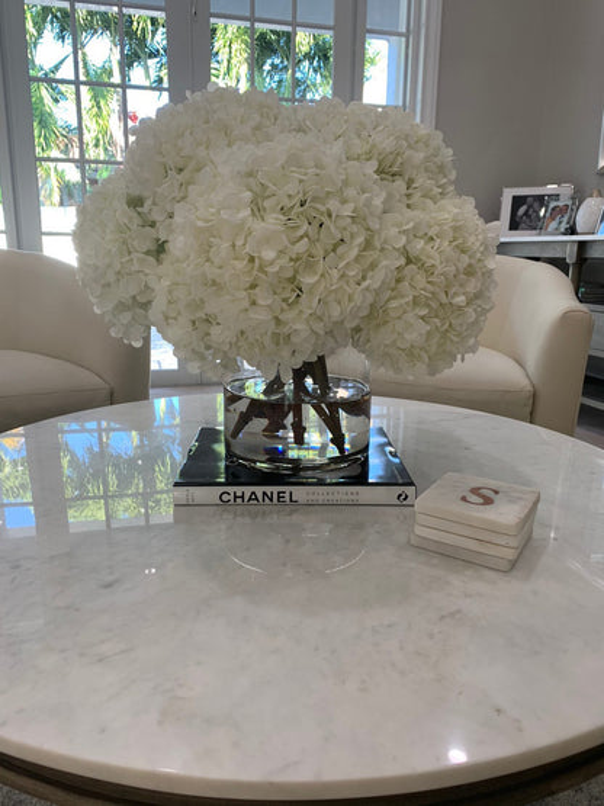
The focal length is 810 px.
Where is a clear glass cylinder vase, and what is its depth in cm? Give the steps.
Pixel: (299, 416)
Opposite edges: (224, 432), (370, 401)
Size in the image = √((370 - 224)² + (432 - 401)²) = 149 px
Physical size ≈ 18.0 cm
Distance = focal length × physical size / size in the image = 810 × 18.0 / 149 = 97.9 cm
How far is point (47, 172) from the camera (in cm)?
294.6
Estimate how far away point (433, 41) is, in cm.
311.2
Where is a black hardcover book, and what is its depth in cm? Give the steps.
Pixel: (292, 490)
Opposite edges: (179, 475), (414, 484)
Size in the image = √((414 - 179)² + (484 - 475)²) = 235 px
Physical size ≈ 27.0 cm
Distance = focal length × physical size / size in the image = 810 × 27.0 / 235 = 93.1 cm
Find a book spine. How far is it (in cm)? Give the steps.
Pixel: (298, 497)
Opposite edges: (173, 494), (414, 497)
Size in the image = √((414 - 173)² + (497 - 494)²) = 241 px
Physical size ≈ 27.6 cm
Distance = focal length × physical size / size in the image = 810 × 27.6 / 241 = 92.8 cm
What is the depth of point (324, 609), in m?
0.743
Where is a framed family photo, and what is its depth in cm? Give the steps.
Pixel: (530, 208)
Opposite edges: (501, 224), (571, 185)
Size in the image = √((571 - 501)² + (224 - 185)²) = 80 px
Physical size ≈ 31.6 cm
Distance = focal length × physical size / size in the image = 810 × 31.6 / 80 = 319.9 cm
